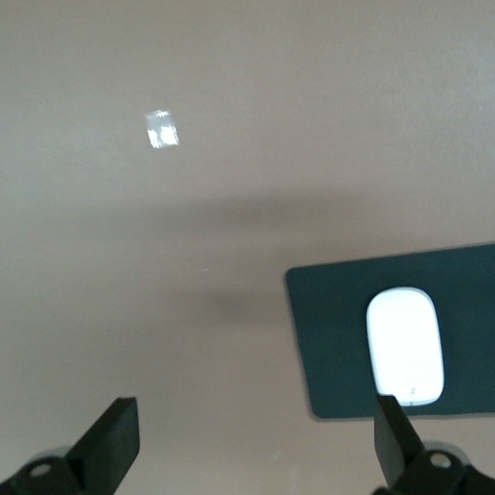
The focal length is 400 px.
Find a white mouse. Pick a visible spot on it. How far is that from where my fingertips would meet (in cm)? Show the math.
Where the fingertips would meet: at (258, 403), depth: about 16.4 cm
White mouse: at (402, 324), depth: about 35.8 cm
Forward = object depth - fingertip depth = 35.8 - 16.4 = 19.4 cm
Right of the fingertips: about 11.7 cm
Down from the fingertips: about 0.3 cm
Straight-line distance = sqrt(forward^2 + right^2 + down^2) = sqrt(19.4^2 + 11.7^2 + 0.3^2) = 22.7 cm
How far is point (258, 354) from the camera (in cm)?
40.3
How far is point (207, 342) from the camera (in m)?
0.412
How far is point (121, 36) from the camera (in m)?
0.349
